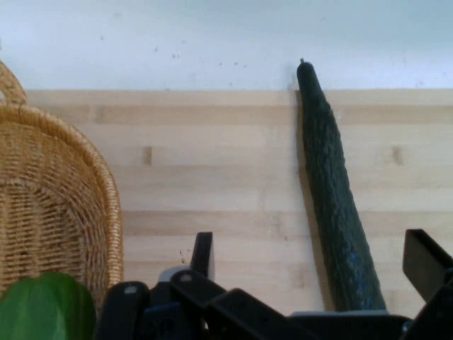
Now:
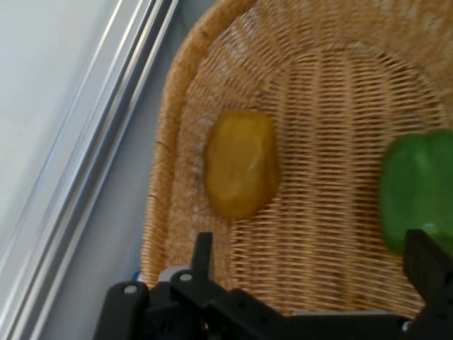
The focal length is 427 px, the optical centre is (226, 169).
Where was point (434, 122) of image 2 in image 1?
[73, 255]
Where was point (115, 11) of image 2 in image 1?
out of view
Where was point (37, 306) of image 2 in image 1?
out of view
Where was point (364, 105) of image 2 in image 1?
[16, 242]
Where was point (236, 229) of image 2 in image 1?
out of view
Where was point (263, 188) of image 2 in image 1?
out of view
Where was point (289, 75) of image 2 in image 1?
out of view
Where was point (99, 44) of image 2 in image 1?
out of view
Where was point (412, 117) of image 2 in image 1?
[56, 251]
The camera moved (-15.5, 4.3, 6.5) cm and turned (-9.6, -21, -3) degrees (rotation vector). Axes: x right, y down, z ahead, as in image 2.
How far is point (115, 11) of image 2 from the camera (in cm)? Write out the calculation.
Same point in image 1: out of view, so can't triangulate
Depth: about 54.7 cm
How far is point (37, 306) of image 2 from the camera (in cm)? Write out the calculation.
Same point in image 1: out of view, so can't triangulate
Depth: about 42.7 cm
